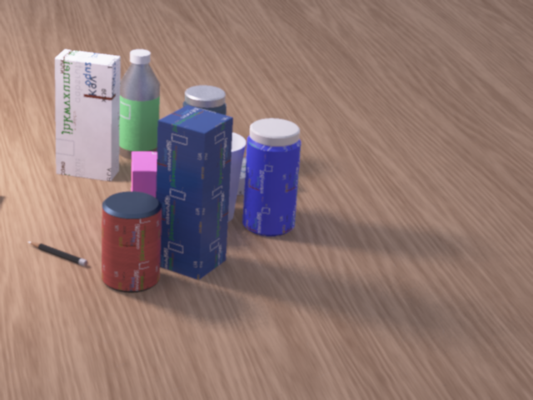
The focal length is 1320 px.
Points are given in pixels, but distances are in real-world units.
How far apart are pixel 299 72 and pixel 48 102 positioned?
0.480 m

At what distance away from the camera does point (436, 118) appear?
226.7 centimetres

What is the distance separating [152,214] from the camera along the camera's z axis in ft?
5.331

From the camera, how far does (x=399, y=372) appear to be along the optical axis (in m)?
1.530

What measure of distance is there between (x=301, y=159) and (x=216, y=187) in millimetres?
417

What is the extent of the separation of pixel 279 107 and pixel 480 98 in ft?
1.231

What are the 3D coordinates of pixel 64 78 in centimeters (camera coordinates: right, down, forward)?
(-29.1, -17.4, 190.3)

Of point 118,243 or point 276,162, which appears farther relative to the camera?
point 276,162

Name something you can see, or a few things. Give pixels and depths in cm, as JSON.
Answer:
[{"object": "box", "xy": [193, 189], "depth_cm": 165.2}, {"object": "bottle", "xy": [139, 106], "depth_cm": 199.5}]

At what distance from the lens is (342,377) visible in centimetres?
151.5

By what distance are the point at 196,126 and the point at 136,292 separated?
222mm

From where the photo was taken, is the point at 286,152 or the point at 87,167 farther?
the point at 87,167

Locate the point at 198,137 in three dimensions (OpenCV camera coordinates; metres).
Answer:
(-0.083, -0.076, 1.620)

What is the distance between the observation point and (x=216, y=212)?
1.692 metres

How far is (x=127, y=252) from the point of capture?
1632mm

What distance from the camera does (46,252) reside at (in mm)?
1744

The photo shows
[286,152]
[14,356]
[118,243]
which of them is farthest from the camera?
[286,152]

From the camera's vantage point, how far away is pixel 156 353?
1536 mm
